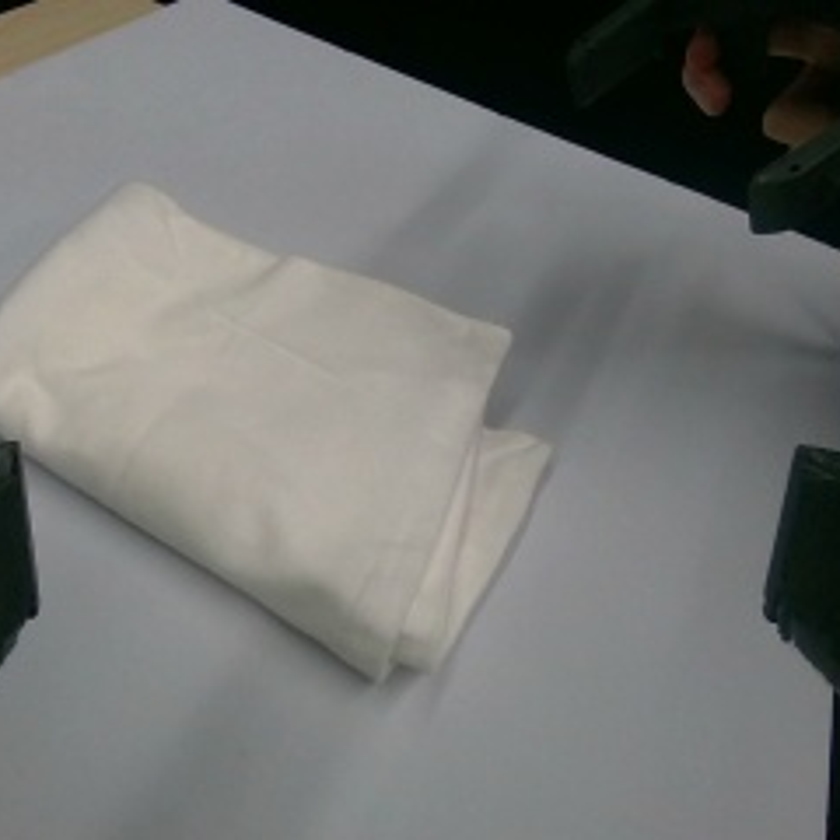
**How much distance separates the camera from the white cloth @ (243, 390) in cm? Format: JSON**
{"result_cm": 29.0}

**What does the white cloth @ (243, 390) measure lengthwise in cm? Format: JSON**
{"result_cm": 21.1}

